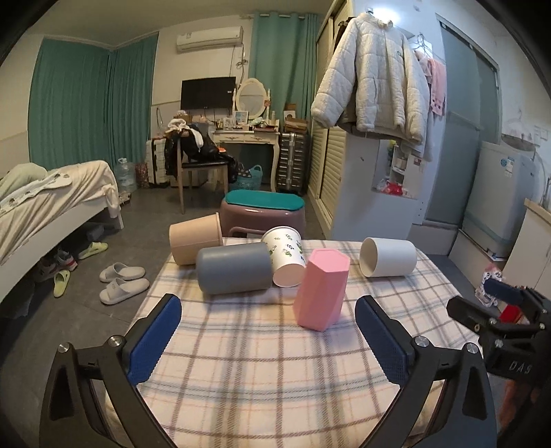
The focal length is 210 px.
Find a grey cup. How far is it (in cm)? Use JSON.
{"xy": [236, 268], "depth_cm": 28.1}
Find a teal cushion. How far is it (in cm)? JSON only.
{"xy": [249, 198], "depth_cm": 82.6}
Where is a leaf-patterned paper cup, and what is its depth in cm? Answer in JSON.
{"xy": [284, 241], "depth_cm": 33.5}
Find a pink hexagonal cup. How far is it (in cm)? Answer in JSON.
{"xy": [318, 302], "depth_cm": 23.7}
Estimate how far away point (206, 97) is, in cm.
222.0
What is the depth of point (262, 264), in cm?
28.7
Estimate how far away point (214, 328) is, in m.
0.250
